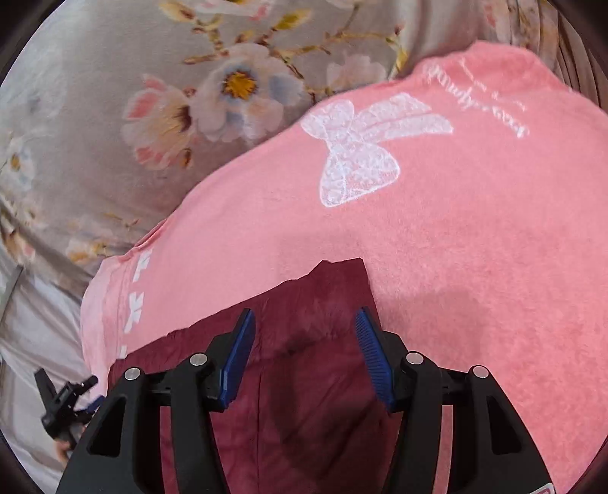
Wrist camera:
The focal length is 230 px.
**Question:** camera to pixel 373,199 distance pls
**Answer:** About 245 mm.

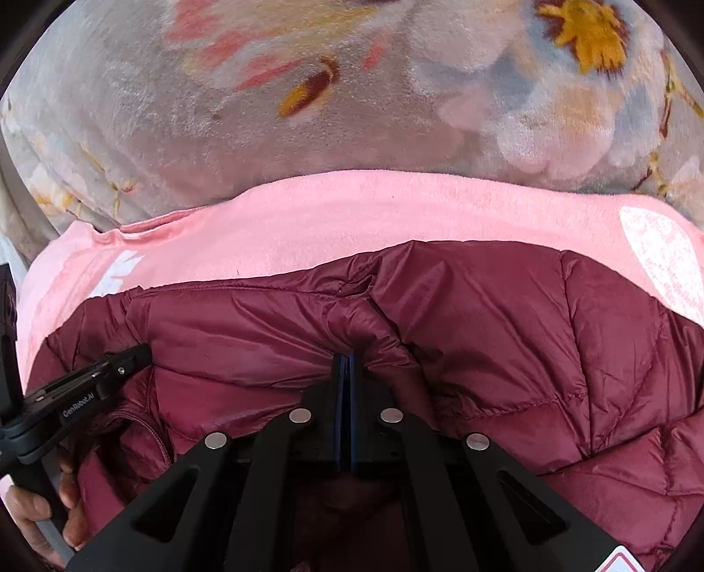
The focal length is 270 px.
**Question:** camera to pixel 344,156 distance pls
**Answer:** About 189 mm.

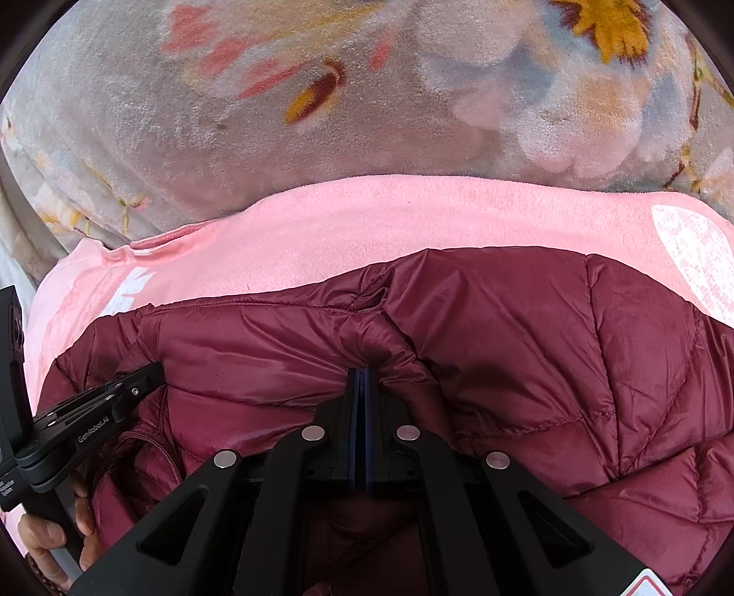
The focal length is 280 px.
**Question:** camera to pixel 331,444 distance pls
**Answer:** About 74 mm.

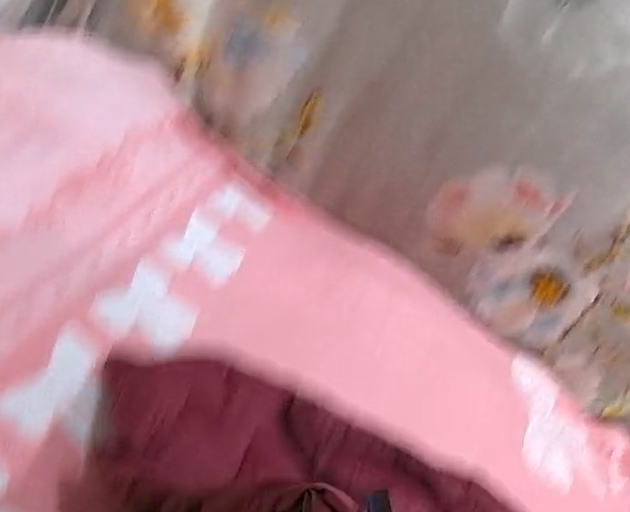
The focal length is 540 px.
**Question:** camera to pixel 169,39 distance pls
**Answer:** About 741 mm.

